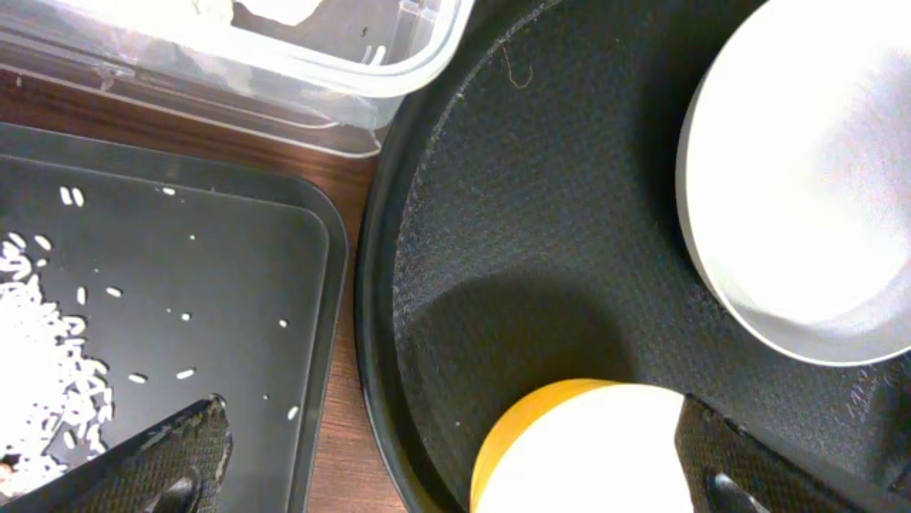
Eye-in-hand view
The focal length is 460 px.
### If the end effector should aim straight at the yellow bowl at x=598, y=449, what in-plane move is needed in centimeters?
5.3 centimeters right, 6.7 centimeters down

